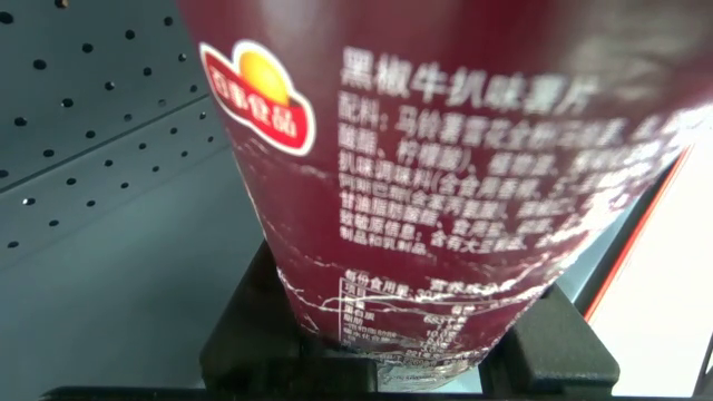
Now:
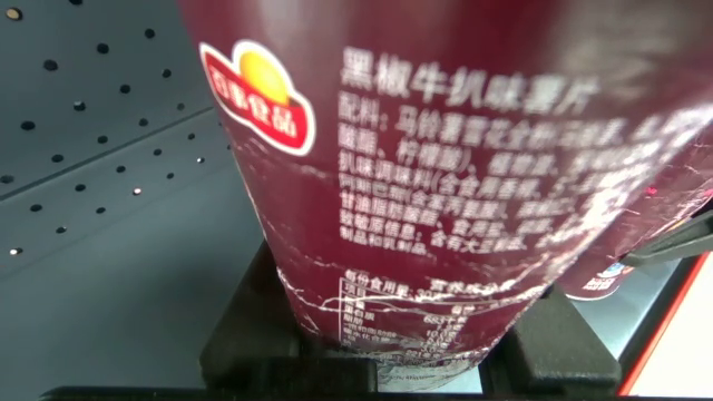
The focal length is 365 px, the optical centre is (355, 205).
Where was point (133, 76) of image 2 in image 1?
[117, 72]
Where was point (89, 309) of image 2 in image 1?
[83, 299]
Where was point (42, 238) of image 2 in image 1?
[36, 232]
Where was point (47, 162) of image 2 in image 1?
[39, 156]
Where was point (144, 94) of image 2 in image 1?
[127, 90]
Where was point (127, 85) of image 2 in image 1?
[112, 81]
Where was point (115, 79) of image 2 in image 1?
[100, 76]
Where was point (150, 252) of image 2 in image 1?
[140, 243]
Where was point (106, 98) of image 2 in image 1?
[92, 95]
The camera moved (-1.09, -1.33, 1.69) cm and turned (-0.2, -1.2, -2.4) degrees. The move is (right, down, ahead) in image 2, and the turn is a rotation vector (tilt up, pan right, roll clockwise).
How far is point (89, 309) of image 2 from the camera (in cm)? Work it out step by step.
In image 1: (83, 299)
Lens distortion: small
Corrected for the turn = (83, 299) rotated by (0.2, 1.2, 2.4) degrees = (91, 285)
Shift in y = 285 - 309 = -24 px
Pixels from centre = 285 - 205 = 80 px
Depth = (focal length * move down - pixels from centre * move ahead) / shift = (365 * (-1.33) - 80 * 1.69) / (-24) = (-485.45 - 135.2) / (-24) = -620.65 / (-24) = 25.9 cm
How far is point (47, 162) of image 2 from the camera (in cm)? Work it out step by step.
In image 1: (39, 156)
Lens distortion: small
Corrected for the turn = (39, 156) rotated by (0.2, 1.2, 2.4) degrees = (54, 143)
Shift in y = 143 - 162 = -19 px
Pixels from centre = 143 - 205 = -62 px
Depth = (focal length * move down - pixels from centre * move ahead) / shift = (365 * (-1.33) - (-62) * 1.69) / (-19) = (-485.45 - (-104.78)) / (-19) = -380.67 / (-19) = 20.0 cm
